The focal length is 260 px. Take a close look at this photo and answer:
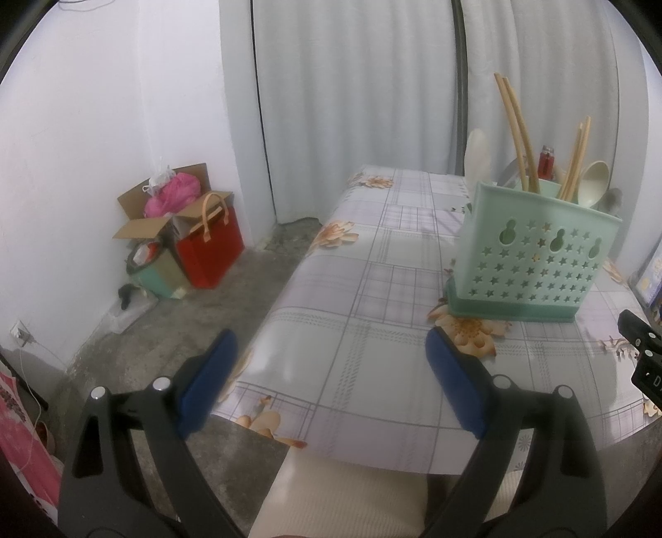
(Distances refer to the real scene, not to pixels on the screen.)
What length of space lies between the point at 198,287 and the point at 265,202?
0.59m

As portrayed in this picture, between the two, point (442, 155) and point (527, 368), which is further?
point (442, 155)

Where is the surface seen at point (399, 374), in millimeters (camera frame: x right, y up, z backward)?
(57, -96, -198)

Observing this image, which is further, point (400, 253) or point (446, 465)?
point (400, 253)

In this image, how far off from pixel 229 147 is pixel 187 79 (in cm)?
43.7

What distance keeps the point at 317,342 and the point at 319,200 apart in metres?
1.23

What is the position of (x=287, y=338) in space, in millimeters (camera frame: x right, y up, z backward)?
(-44, -74, -238)

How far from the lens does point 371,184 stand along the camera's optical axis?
0.59m

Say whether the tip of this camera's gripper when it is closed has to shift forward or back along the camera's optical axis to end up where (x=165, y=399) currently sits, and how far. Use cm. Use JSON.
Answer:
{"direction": "back", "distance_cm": 7.2}

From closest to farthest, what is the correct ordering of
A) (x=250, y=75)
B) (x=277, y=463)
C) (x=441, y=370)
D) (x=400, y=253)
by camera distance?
(x=441, y=370), (x=400, y=253), (x=277, y=463), (x=250, y=75)

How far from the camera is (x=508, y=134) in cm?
85.9

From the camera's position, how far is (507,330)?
0.22 meters

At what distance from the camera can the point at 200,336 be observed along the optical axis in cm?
84.3

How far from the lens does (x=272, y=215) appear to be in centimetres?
144.2

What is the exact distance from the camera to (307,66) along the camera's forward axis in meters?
0.95

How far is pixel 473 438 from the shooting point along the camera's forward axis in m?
0.14

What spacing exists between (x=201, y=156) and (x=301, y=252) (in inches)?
27.97

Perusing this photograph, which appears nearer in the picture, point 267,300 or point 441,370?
point 441,370

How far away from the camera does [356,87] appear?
0.97 m

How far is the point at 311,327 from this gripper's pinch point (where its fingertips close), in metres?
0.12

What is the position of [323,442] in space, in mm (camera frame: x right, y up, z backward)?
(-7, -134, -155)

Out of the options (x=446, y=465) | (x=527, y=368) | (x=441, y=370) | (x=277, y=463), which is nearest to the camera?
(x=441, y=370)

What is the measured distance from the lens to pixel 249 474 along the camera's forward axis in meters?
0.46

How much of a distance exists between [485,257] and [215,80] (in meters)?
1.19

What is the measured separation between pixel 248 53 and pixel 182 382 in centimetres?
139.3

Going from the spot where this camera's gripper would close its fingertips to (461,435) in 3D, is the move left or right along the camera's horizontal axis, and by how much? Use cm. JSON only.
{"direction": "right", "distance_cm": 9.9}

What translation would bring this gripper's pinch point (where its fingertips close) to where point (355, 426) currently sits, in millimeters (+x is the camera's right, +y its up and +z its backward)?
(17, -89, -34)
